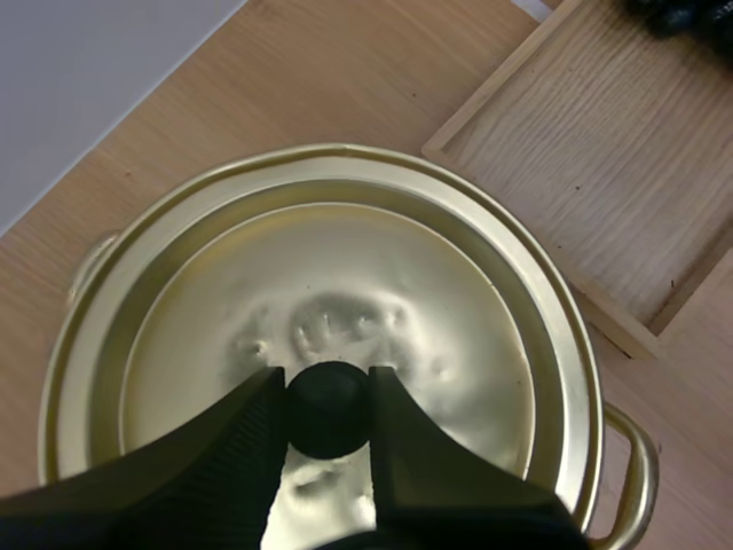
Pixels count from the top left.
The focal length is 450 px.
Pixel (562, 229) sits 24 cm from the camera.
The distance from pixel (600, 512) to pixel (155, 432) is 22 cm.
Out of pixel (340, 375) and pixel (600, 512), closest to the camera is pixel (340, 375).
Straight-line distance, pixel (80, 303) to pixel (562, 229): 22 cm.
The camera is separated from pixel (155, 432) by 14 cm.
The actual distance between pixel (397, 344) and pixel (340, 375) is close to 3 cm.
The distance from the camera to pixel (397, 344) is 15 cm.
